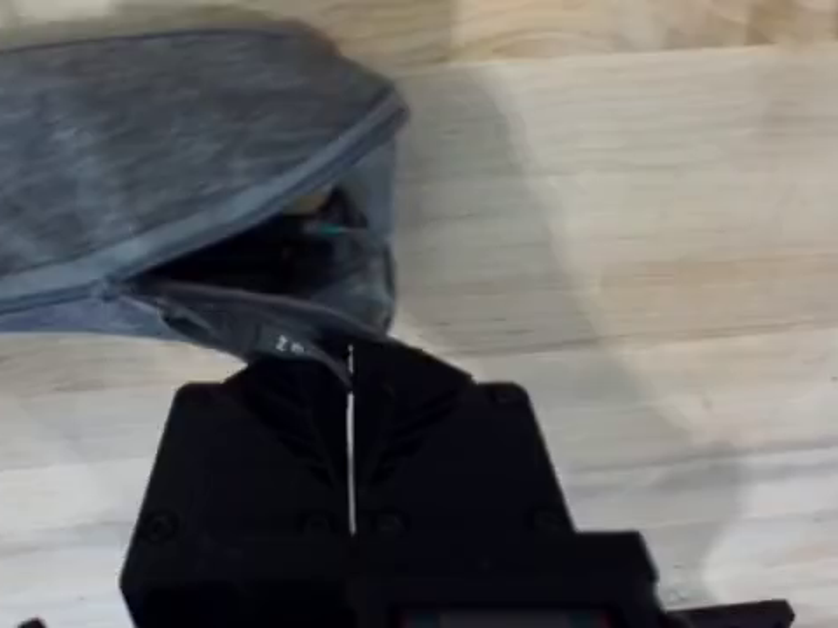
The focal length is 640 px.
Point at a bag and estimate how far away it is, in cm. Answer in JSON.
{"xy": [126, 184], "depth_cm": 16.7}
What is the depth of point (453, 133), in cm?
24.2
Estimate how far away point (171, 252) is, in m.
0.191
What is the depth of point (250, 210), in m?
0.173
